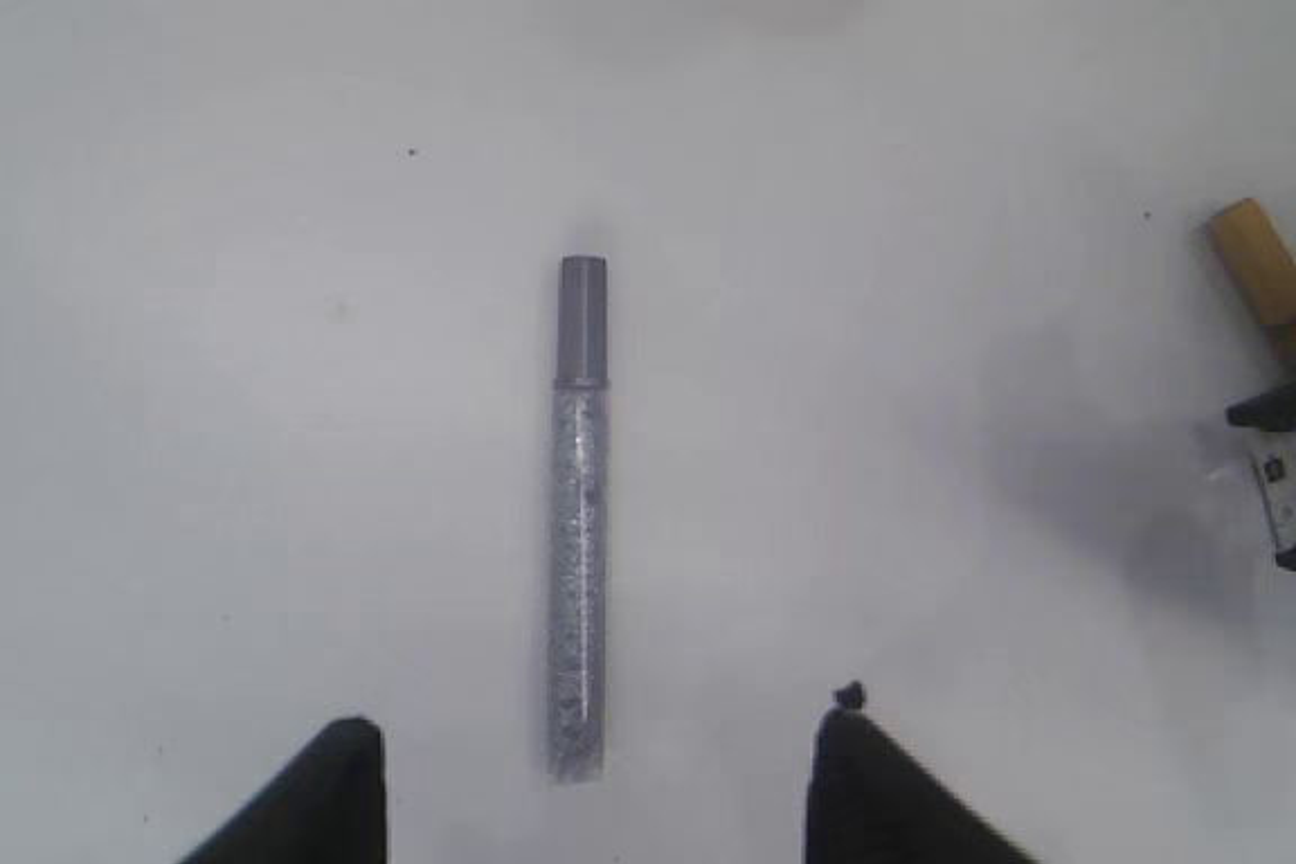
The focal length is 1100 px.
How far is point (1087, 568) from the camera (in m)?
0.292
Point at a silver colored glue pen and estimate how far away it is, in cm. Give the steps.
Position in the image: (579, 448)
Edge pixels: (575, 782), (581, 257)
Apparent size = √((581 - 575)² + (782 - 257)²) = 525 px
True size ≈ 12.9 cm
Depth = focal length × true size / apparent size = 1100 × 12.9 / 525 = 27.0 cm
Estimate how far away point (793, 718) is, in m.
0.286
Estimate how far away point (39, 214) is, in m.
0.266
